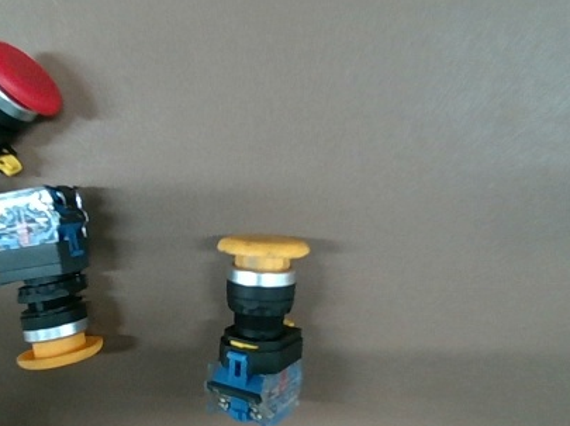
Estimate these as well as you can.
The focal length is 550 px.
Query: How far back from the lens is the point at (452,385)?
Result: I'd estimate 9.7 inches.
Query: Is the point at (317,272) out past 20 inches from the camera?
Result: No
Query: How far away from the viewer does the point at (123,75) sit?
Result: Approximately 9.7 inches.
